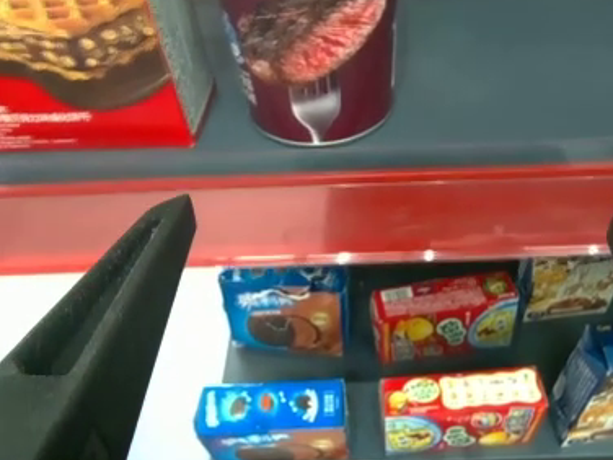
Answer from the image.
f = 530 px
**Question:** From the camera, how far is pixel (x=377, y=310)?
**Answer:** About 48.5 centimeters.

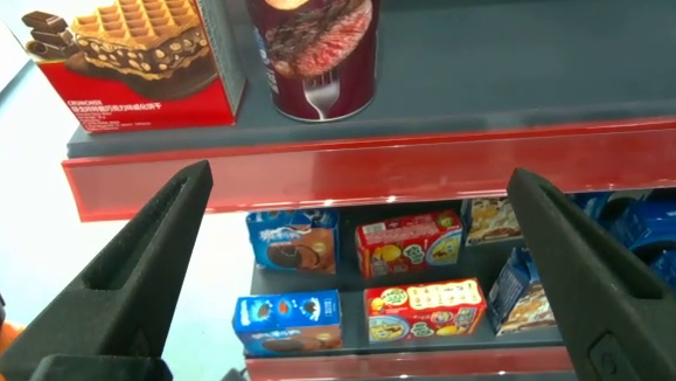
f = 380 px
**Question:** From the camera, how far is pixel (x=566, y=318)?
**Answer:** About 9.5 centimeters.

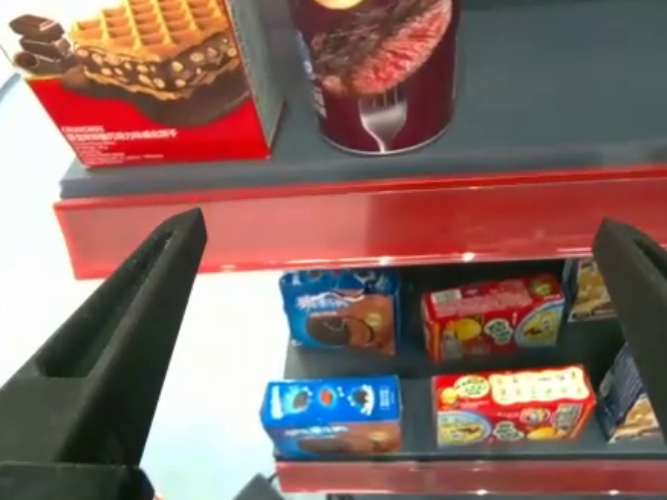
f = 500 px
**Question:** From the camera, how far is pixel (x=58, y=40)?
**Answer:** About 19.5 centimeters.

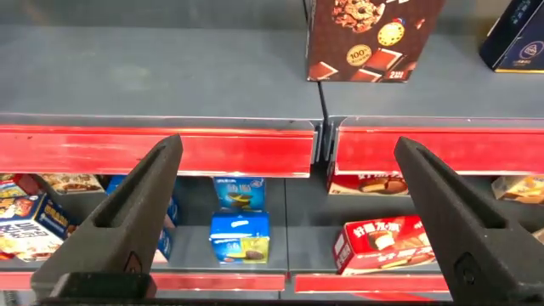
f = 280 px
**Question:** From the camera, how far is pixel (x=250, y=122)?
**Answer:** About 21.9 centimeters.

